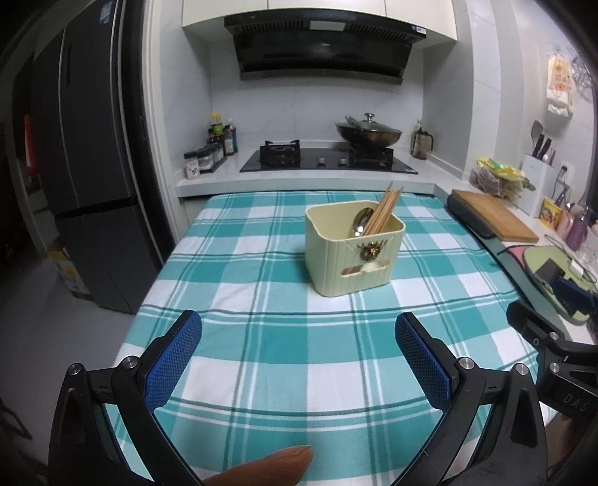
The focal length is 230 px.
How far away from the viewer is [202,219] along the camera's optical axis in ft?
2.209

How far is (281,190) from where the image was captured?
812 millimetres

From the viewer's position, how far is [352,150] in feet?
3.413

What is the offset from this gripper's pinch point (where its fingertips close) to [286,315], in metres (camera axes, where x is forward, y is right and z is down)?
(0.249, -0.018, 0.081)

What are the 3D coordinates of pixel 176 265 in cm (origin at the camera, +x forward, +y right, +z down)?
(49.0, -28.4, 4.3)

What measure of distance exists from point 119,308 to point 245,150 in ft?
4.354

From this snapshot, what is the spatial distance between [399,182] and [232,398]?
840mm

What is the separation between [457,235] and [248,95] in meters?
1.225

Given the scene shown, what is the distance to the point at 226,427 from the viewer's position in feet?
0.717

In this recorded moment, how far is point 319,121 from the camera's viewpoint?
1.174 m

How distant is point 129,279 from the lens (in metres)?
1.007

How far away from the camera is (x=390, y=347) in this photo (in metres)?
0.315

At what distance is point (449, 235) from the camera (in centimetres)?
56.9

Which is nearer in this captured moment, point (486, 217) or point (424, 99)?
point (486, 217)

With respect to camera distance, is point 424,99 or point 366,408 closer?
point 366,408

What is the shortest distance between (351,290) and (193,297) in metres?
0.304

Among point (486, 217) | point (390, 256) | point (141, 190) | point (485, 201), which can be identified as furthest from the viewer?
point (141, 190)

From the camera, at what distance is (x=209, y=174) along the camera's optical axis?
2.899ft

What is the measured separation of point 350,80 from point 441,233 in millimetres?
999

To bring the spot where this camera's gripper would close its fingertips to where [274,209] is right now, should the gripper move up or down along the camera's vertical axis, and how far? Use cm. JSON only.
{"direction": "up", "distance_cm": 15.1}

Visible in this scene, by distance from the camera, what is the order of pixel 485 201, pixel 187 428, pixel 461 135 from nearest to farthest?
pixel 187 428 < pixel 485 201 < pixel 461 135

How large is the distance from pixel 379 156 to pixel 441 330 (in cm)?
86.5

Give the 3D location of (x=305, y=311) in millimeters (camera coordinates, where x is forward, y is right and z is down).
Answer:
(385, 14, 110)

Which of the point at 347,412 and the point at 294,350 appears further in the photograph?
the point at 294,350

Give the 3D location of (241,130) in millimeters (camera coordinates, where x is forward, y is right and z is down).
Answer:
(1197, -325, -681)

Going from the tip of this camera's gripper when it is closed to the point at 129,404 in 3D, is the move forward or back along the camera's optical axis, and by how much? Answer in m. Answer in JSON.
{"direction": "back", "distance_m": 0.087}

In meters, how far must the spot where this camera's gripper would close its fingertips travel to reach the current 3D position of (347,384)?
0.220
